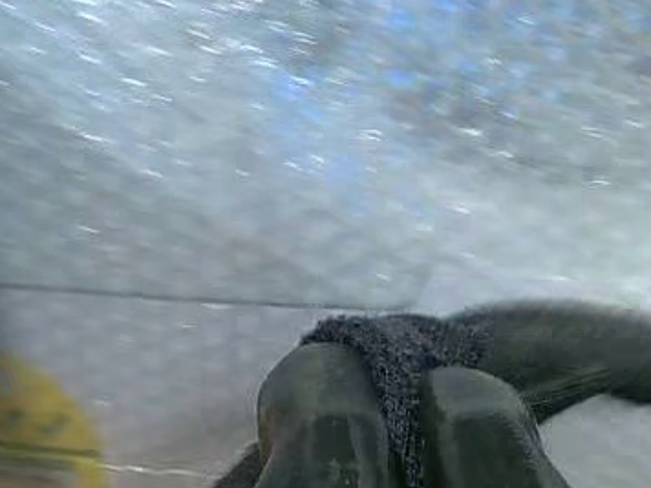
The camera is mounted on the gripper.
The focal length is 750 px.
Input: Report the depth value at pixel (423, 128).
Output: 18.9 cm
Input: Estimate the true distance between pixel (417, 83) and pixel (544, 165).
Output: 3.9 cm
Input: Need depth of pixel (172, 150) from the camera.
Output: 18.7 cm
Input: What's the camera's distance to pixel (295, 236)?
Output: 19.5 cm
Input: Give me the depth of pixel (522, 39).
Output: 18.4 cm
